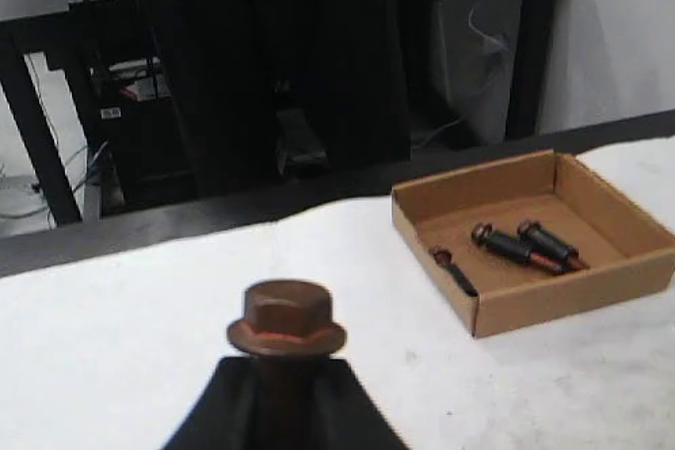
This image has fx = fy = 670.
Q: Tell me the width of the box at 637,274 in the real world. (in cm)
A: 16.8 cm
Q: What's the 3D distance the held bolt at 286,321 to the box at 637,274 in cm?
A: 43.1 cm
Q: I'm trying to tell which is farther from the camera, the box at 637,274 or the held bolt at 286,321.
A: the box
